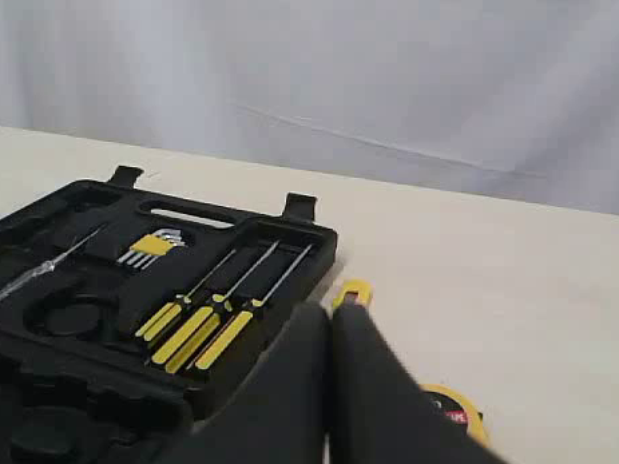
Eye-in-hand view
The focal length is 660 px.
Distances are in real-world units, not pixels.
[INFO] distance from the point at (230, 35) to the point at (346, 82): 21.5 cm.
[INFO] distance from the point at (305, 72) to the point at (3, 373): 77.7 cm.
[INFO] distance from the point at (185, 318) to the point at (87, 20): 89.2 cm.
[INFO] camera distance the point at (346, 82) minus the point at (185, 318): 60.7 cm.
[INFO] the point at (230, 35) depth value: 109.4 cm.
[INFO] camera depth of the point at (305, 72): 108.0 cm.
